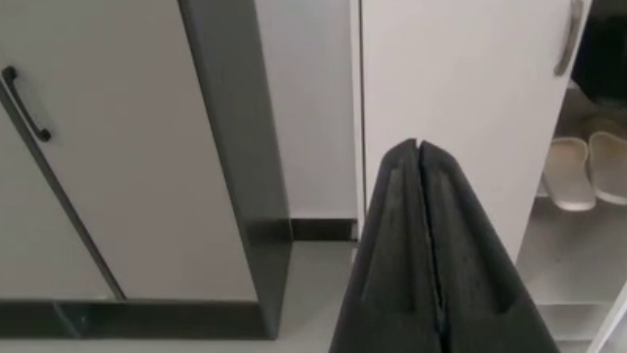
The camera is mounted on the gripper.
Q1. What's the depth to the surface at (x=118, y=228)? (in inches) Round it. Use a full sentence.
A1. The distance from the camera to the surface at (x=118, y=228) is 35 in.

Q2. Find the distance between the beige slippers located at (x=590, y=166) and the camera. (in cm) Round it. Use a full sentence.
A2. The depth of the beige slippers located at (x=590, y=166) is 86 cm.

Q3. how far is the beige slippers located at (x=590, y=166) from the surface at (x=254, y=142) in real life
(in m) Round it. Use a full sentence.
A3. The beige slippers located at (x=590, y=166) lies at a distance from the surface at (x=254, y=142) of about 0.59 m.

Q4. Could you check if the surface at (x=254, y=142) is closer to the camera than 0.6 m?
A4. No

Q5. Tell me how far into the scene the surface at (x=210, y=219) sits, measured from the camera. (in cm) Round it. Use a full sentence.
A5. The surface at (x=210, y=219) has a depth from the camera of 85 cm.

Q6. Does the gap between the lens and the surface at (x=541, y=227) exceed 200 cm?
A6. No

